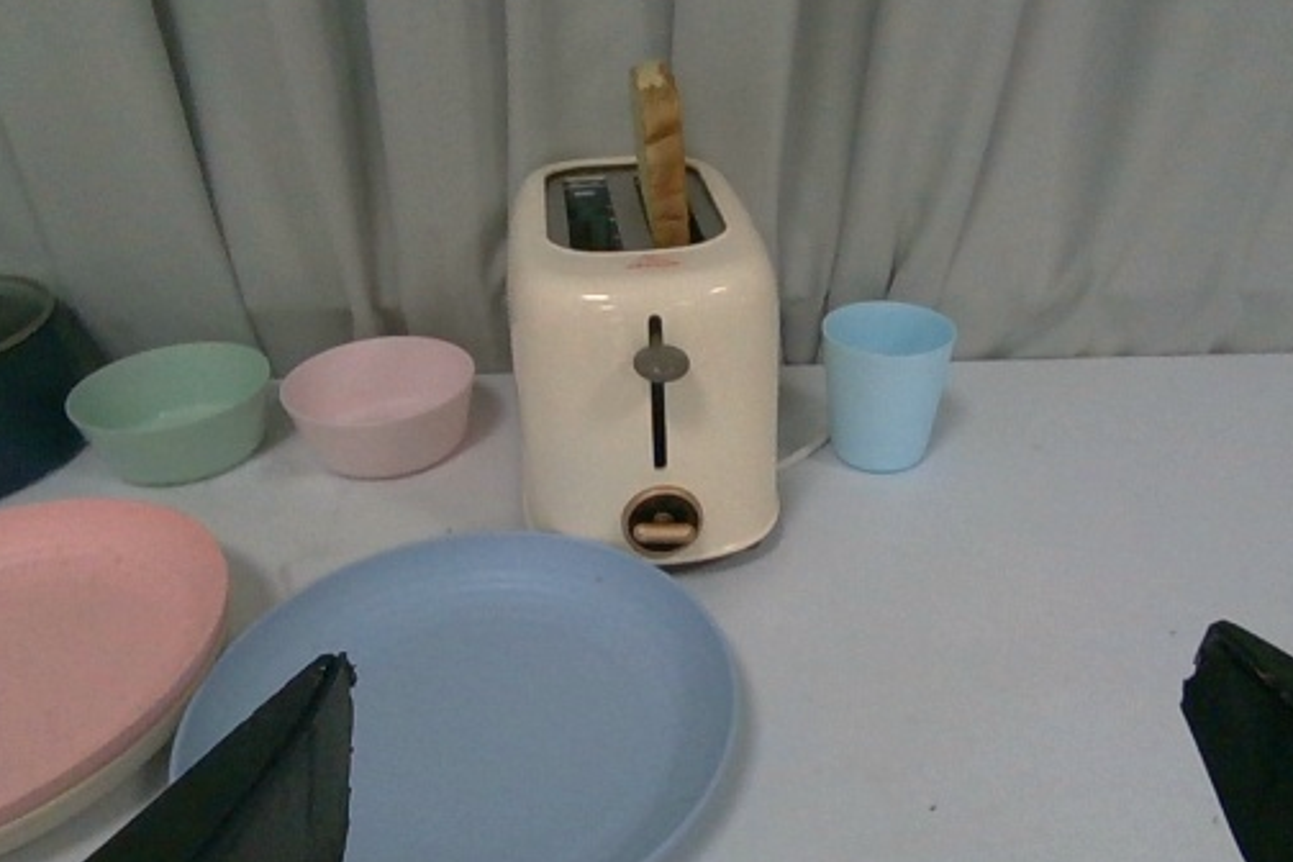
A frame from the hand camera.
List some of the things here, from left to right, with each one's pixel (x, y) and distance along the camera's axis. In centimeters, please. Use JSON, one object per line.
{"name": "green bowl", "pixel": [175, 414], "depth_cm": 67.8}
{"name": "pink bowl", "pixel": [375, 409], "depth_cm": 68.6}
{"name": "cream toaster", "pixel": [647, 375], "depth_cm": 44.8}
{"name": "bread slice", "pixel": [655, 98], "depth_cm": 51.0}
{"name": "light blue cup", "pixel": [886, 363], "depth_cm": 57.0}

